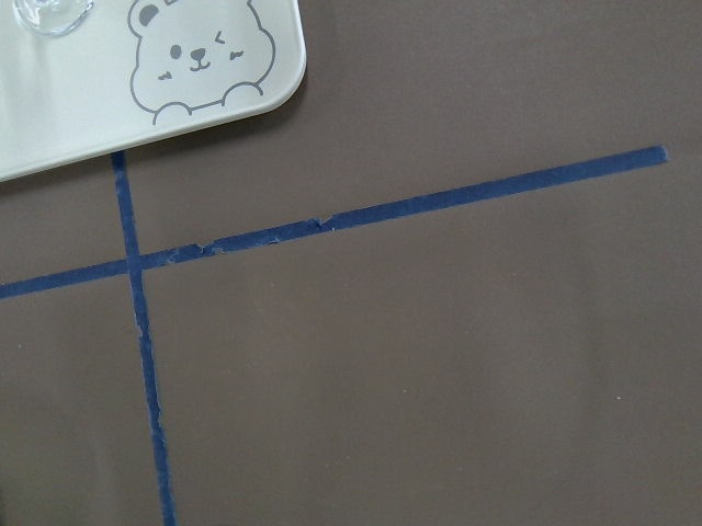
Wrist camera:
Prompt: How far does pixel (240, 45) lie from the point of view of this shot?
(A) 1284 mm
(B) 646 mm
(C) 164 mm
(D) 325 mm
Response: D

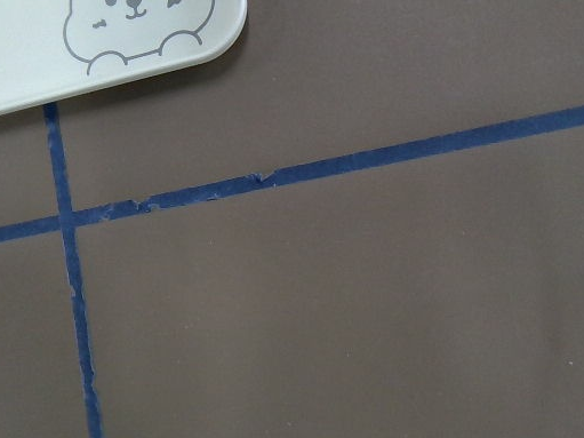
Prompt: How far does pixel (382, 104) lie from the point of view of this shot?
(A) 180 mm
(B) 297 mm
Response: B

